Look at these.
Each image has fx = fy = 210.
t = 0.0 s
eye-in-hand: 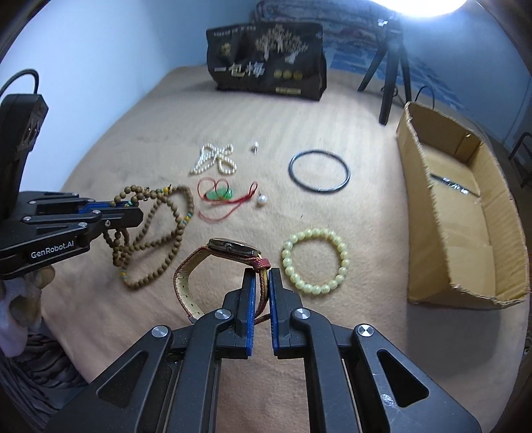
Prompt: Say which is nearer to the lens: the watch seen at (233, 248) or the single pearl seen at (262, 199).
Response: the watch

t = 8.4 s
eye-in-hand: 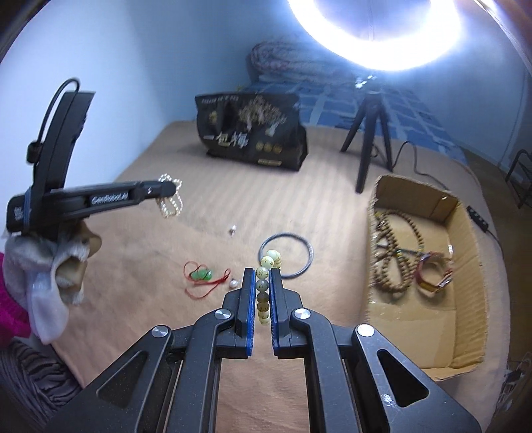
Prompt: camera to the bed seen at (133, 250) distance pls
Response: 11.9 inches

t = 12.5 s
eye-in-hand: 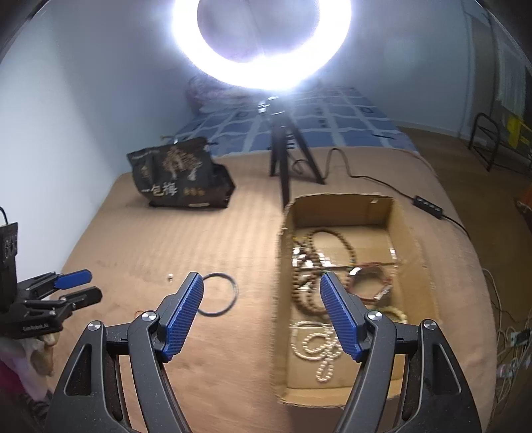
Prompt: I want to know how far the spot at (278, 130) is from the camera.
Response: 12.1 inches

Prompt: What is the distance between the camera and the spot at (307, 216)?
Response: 12.0 inches

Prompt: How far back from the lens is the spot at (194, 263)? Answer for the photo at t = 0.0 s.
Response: 4.8 inches

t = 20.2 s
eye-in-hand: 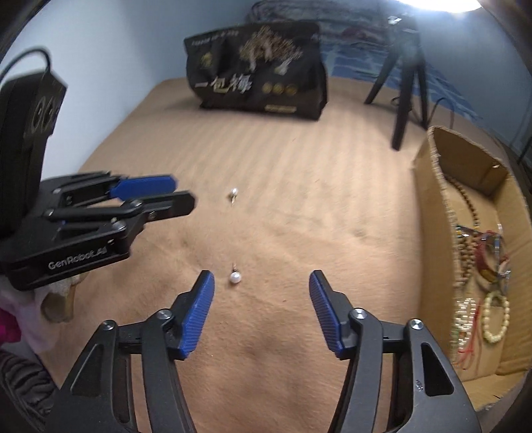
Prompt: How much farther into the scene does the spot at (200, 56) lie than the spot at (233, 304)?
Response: 3.8 inches

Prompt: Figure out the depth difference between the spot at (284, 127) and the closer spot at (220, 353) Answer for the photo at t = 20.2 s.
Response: 5.1 inches

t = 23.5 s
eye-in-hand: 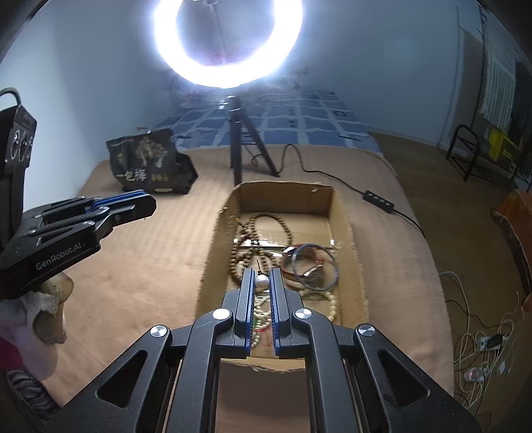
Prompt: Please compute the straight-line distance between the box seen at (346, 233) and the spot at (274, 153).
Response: 13.1 inches

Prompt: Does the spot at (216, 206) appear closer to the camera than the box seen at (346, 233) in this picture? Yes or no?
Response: no

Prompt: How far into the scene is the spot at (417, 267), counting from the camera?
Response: 10.3 inches

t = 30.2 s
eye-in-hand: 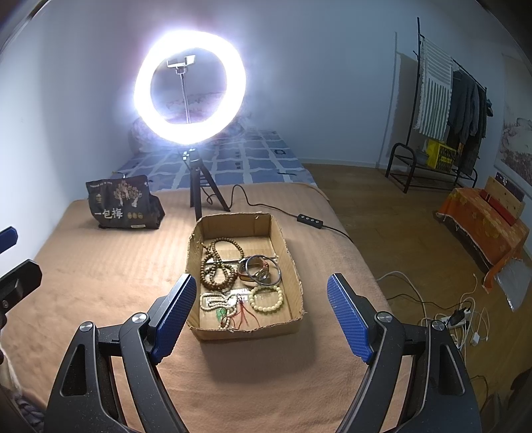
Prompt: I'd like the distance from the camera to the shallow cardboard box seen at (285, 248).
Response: 14.4 inches

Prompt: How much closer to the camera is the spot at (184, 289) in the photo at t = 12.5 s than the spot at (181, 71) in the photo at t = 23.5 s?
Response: 7.1 inches

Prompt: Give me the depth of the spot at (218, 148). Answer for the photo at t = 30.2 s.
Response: 42.8 inches

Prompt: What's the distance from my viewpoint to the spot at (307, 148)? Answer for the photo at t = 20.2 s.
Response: 9.1 inches

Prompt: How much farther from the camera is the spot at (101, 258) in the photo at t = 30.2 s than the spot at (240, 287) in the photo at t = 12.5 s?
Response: 4.4 inches

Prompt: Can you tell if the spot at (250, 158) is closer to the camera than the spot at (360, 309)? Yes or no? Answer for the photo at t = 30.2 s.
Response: no

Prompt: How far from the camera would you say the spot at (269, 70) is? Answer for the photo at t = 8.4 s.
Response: 34.4 inches

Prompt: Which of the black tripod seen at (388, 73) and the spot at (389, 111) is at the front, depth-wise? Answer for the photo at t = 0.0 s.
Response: the black tripod seen at (388, 73)

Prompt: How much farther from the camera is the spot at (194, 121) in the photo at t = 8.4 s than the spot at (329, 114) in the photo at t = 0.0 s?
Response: 12.3 inches

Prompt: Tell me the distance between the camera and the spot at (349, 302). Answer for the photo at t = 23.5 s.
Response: 8.4 inches

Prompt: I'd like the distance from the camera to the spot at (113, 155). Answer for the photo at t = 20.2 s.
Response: 12.2 inches

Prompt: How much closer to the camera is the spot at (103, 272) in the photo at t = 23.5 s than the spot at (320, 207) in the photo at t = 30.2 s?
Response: 12.3 inches

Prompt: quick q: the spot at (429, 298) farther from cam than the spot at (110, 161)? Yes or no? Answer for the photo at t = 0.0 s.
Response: no

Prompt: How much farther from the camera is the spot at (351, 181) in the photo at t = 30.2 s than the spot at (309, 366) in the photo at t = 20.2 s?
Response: 56.5 inches

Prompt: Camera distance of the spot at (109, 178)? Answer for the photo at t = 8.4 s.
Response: 17.8 inches

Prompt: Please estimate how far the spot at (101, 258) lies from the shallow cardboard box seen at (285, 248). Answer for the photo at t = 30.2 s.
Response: 17.6 inches

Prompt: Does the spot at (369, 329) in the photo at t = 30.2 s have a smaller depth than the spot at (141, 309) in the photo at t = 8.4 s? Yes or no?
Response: yes

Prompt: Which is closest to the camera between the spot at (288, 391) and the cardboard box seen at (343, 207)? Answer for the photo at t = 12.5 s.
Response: the spot at (288, 391)

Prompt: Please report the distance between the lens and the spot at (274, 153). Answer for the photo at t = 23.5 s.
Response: 20.4 inches

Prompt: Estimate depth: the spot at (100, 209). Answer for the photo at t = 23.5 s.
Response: 4.2 inches

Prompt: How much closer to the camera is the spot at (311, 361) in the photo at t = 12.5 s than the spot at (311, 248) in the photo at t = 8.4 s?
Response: 3.2 inches

